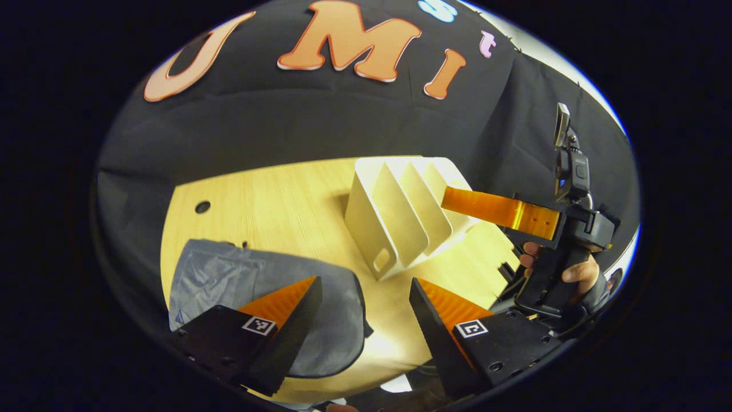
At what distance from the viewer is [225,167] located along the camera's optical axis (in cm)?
47.5

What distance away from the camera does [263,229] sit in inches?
15.84

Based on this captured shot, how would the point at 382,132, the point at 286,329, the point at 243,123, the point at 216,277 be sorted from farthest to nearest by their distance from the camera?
the point at 382,132, the point at 243,123, the point at 216,277, the point at 286,329

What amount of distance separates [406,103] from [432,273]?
66.0 centimetres

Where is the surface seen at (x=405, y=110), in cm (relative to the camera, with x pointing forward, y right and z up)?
(60.0, 15.8, 43.7)

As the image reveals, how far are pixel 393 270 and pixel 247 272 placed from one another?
0.301 metres

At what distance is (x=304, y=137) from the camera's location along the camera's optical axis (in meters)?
0.550

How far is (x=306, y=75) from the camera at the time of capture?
1.148 feet

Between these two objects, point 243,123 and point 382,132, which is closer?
point 243,123

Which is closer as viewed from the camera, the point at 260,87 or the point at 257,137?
the point at 260,87

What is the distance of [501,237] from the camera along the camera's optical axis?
0.618 m

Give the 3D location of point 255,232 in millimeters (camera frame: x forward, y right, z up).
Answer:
(389, -267, -64)

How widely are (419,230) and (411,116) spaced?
573 millimetres

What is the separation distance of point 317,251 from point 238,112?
19.04 inches

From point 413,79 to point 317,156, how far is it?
0.488m

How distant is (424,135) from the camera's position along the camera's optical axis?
0.778 metres

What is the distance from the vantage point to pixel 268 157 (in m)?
0.544

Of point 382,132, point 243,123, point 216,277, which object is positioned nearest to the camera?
point 216,277

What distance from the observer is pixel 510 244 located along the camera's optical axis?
0.599 metres

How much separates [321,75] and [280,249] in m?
0.534

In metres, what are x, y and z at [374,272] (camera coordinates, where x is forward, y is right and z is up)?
(0.397, 0.022, -0.164)

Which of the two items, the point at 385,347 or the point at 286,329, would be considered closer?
the point at 286,329

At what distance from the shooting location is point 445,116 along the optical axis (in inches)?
27.33
